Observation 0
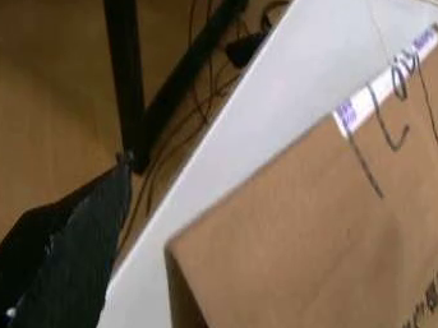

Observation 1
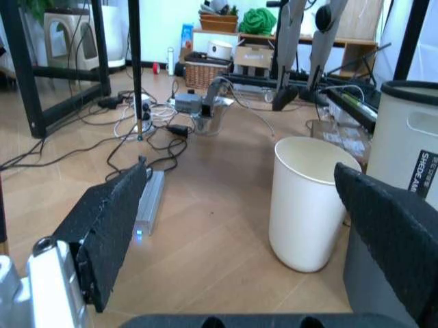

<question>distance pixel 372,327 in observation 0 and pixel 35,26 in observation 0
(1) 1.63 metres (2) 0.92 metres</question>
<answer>1</answer>
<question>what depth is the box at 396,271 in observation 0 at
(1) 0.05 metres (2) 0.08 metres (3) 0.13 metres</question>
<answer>3</answer>
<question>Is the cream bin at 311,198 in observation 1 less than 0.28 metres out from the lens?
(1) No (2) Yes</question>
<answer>1</answer>
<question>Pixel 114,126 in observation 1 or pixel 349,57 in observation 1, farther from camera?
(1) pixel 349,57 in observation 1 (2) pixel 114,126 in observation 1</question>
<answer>1</answer>
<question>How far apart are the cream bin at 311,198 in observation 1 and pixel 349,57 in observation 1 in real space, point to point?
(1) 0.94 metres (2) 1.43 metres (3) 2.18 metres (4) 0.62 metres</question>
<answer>3</answer>
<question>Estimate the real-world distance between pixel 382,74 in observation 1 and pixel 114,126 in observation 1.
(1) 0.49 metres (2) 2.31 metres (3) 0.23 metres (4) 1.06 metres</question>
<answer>2</answer>
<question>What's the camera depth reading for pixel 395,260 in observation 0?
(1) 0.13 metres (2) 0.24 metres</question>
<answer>1</answer>
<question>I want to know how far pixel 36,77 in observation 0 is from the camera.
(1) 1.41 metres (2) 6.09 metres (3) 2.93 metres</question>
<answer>1</answer>
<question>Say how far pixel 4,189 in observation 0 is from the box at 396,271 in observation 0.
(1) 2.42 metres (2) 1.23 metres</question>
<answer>2</answer>
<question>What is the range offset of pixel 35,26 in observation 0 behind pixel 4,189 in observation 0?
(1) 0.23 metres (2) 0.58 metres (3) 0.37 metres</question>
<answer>3</answer>
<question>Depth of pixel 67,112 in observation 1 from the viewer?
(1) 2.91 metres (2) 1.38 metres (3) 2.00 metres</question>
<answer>2</answer>
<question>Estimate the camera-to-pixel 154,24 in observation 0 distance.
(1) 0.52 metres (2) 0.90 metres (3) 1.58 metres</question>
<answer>3</answer>
